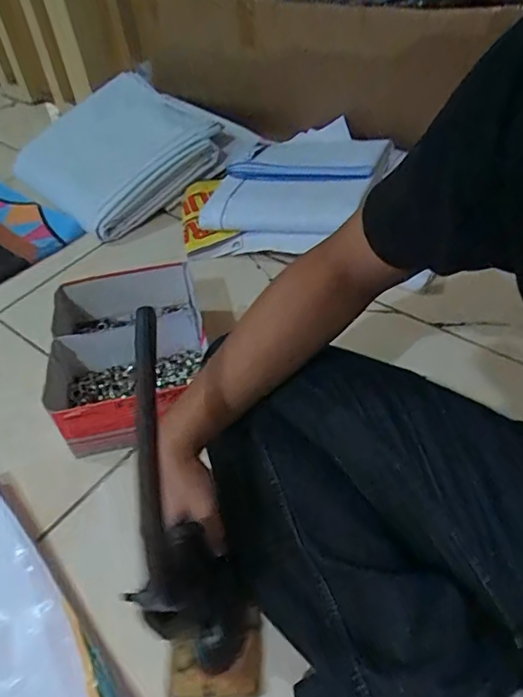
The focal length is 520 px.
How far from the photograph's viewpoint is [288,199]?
950mm

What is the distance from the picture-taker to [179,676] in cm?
50.9

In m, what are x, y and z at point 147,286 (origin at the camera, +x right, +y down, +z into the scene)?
(-0.186, -0.102, 0.851)

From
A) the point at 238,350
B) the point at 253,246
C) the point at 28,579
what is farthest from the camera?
the point at 253,246

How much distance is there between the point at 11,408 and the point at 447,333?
0.670 meters

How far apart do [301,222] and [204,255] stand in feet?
0.620

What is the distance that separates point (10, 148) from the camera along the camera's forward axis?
1.433m

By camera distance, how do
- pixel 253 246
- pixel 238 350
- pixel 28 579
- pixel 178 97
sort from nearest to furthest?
pixel 238 350 → pixel 28 579 → pixel 253 246 → pixel 178 97

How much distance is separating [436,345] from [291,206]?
1.183 ft

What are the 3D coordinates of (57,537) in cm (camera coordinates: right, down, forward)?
(-24.8, 23.1, 63.9)

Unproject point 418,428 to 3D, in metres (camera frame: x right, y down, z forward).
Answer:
(0.153, 0.078, 0.518)

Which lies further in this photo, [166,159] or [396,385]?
[166,159]

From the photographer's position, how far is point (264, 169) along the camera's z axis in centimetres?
99.4

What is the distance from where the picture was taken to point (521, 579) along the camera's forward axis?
43.3cm

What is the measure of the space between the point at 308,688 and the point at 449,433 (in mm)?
264

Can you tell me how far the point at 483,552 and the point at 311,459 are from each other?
0.163 metres

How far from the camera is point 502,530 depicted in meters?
0.455

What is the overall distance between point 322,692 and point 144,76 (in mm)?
1328

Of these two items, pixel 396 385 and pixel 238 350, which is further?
pixel 396 385

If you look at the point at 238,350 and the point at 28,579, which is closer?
the point at 238,350

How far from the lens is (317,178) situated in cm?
94.5

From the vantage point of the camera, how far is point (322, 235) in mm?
942

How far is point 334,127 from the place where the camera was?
3.355 ft
